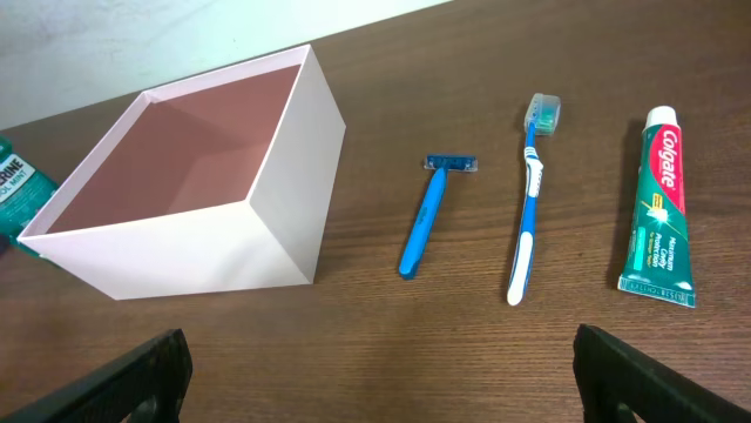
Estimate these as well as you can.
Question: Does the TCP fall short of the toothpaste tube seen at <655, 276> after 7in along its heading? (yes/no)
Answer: no

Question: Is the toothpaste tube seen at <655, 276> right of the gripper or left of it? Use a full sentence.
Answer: Aligning the TCP with the toothpaste tube seen at <655, 276> requires a shift to the right.

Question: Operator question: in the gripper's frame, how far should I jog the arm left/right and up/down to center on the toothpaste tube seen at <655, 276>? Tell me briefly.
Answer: It's 6.0in right and 1.8in down in the gripper's frame.

